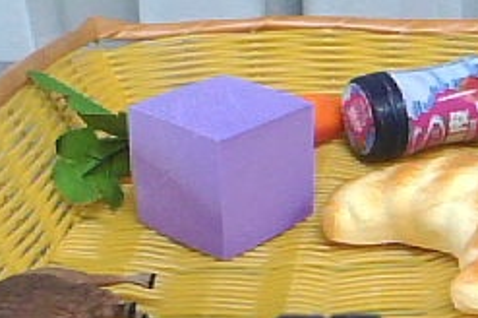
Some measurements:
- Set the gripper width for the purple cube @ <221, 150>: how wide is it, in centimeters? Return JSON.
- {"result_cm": 8.2}
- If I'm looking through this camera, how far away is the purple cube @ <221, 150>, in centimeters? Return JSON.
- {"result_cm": 39.0}
